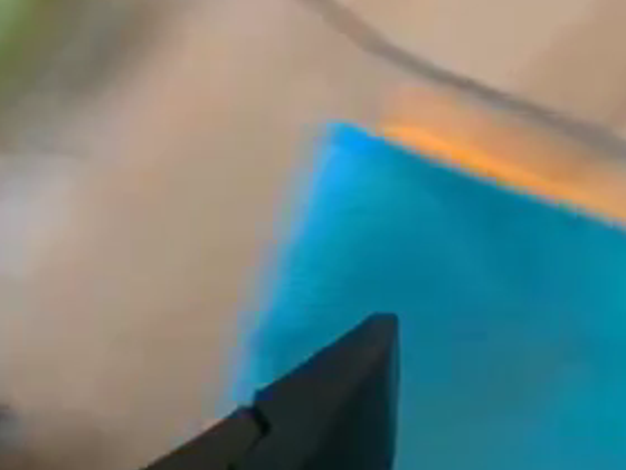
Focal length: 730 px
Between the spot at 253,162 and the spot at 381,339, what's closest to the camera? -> the spot at 381,339
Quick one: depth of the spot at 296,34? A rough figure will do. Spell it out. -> two hundred fifty-three millimetres
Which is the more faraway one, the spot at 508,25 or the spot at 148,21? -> the spot at 148,21
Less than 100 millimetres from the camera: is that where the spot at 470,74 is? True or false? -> false
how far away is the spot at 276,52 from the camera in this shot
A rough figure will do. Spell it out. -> two hundred fifty-four millimetres
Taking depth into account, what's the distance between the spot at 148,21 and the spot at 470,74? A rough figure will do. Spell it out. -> one hundred twenty millimetres
